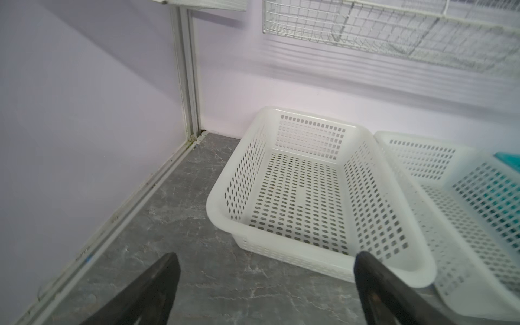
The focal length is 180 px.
The side offset from the fingertips to the white basket near [307, 201] works out to 9.5 centimetres to the right.
